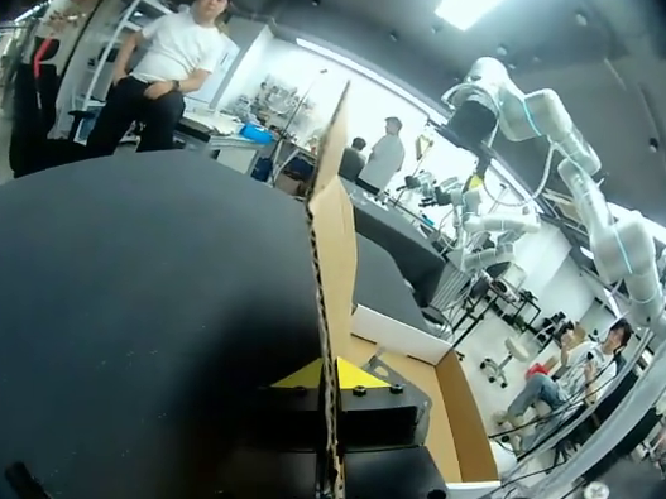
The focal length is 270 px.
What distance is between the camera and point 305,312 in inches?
11.85

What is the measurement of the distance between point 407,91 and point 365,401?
4.661 metres

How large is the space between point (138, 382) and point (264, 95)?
507.3cm

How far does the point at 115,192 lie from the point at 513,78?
4259 millimetres

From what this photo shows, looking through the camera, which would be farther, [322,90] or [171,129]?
[322,90]

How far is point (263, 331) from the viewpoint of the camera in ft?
0.780

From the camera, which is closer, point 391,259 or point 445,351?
point 445,351

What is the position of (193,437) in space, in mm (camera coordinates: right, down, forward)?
(-85, 113, 116)

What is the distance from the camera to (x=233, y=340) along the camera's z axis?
20.8 cm

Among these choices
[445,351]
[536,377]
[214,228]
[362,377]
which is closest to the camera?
[362,377]

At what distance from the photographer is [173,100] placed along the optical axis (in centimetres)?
95.4

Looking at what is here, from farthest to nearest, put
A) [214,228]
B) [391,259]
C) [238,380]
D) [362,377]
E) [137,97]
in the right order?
[137,97]
[391,259]
[214,228]
[238,380]
[362,377]

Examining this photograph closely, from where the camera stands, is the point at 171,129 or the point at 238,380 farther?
the point at 171,129

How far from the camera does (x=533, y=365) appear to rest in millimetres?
2506

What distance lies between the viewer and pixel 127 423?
0.095 metres

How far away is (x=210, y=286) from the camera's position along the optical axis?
0.830ft

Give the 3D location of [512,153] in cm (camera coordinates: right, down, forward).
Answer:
(317.0, -176.6, 373.2)

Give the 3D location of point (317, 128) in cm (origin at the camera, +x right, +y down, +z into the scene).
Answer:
(-26.1, -215.9, 438.6)

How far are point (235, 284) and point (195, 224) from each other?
0.133m

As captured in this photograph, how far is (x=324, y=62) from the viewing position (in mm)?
3947

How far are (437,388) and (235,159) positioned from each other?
366.9cm

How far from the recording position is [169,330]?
0.582 feet

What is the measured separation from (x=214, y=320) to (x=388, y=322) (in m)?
0.192
